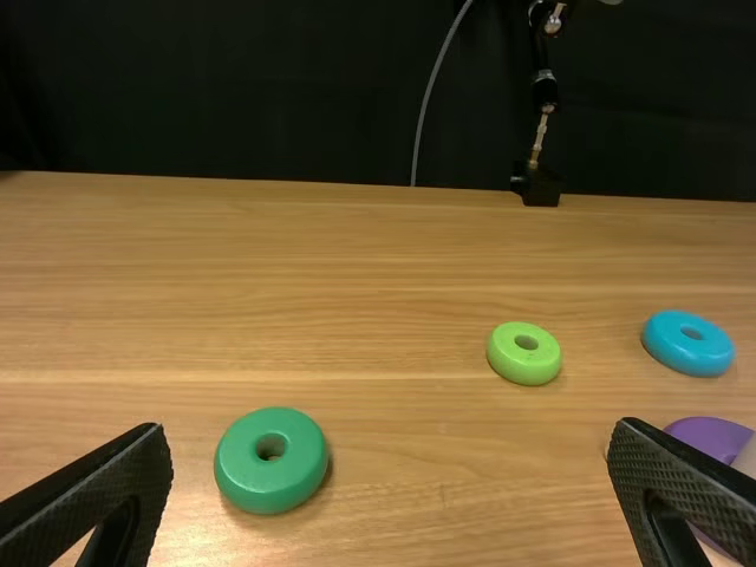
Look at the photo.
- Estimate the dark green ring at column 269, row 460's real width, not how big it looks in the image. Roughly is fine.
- Just about 2 in.
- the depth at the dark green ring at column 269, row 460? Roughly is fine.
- 10 in, roughly.
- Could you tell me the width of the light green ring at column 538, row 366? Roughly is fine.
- It's about 2 in across.
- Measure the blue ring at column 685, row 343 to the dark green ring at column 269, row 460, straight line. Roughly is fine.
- They're about 12 in apart.
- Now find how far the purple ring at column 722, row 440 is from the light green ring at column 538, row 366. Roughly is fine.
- I'd say 4 in.
